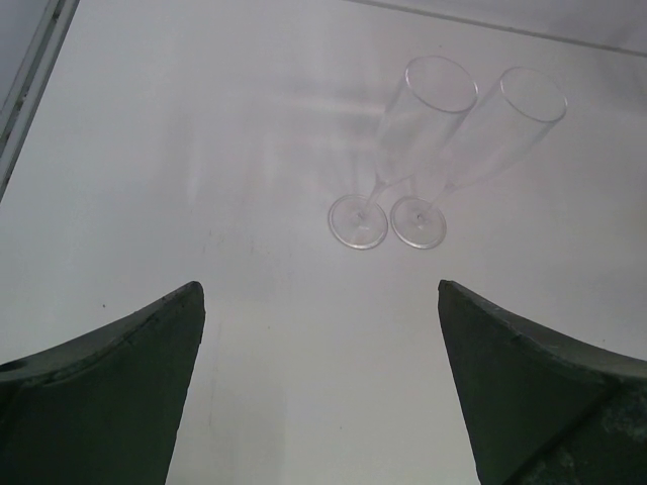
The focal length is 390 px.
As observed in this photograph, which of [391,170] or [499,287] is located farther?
[499,287]

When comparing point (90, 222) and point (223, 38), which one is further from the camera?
point (223, 38)

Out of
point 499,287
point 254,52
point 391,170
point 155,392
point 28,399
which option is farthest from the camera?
point 254,52

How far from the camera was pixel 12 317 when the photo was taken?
0.345 metres

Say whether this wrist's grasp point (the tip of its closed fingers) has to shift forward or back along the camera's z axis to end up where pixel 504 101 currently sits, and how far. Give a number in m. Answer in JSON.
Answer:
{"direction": "forward", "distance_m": 0.122}

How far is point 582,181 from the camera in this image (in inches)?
21.74

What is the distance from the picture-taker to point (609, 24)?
695mm

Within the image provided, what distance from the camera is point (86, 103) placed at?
1.476 ft

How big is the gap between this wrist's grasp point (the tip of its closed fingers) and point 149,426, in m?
0.071

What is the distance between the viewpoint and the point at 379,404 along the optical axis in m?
0.374

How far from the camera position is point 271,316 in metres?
0.389

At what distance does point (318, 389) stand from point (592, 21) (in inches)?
30.81

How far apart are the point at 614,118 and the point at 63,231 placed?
30.92 inches

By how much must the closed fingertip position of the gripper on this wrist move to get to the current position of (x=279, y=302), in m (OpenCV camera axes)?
(-0.045, 0.041, 0.247)

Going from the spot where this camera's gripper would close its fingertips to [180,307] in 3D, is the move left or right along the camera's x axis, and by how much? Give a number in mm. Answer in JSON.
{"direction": "left", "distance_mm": 44}

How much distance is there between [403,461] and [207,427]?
0.179 meters

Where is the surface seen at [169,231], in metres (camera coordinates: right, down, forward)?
(-0.162, -0.012, 0.405)

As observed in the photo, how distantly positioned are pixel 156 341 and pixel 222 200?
34.1 centimetres

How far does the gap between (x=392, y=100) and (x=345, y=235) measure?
187 millimetres

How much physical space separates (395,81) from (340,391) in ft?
1.404

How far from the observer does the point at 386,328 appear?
407 mm

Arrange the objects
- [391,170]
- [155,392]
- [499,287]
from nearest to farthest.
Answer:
[155,392], [391,170], [499,287]

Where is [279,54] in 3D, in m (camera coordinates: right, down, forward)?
(-0.065, -0.261, 0.540)

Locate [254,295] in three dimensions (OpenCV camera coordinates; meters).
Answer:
(-0.072, 0.052, 0.395)

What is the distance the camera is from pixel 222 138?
464 millimetres

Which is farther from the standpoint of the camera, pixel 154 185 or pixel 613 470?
pixel 154 185

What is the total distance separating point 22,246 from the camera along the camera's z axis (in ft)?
1.219
